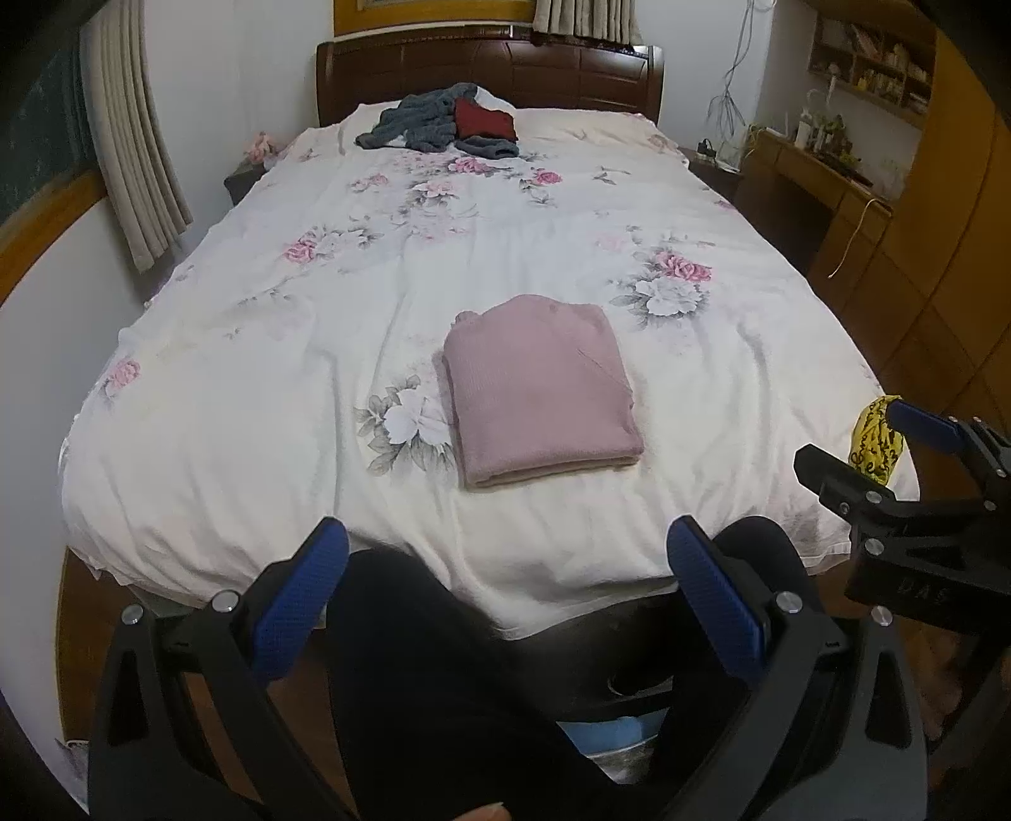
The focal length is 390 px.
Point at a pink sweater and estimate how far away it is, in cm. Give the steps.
Pixel: (542, 395)
Endpoints: (452, 399), (623, 371)
Apparent span = √((623 - 452)² + (399 - 371)²) = 173 px
Real span ≈ 22.2 cm
Distance = focal length · real span / apparent span = 390 · 22.2 / 173 = 50.0 cm
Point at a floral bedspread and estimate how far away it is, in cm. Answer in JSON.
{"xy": [275, 395], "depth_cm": 46.5}
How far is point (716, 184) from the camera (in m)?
1.649
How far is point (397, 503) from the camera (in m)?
0.395
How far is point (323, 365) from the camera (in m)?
0.504
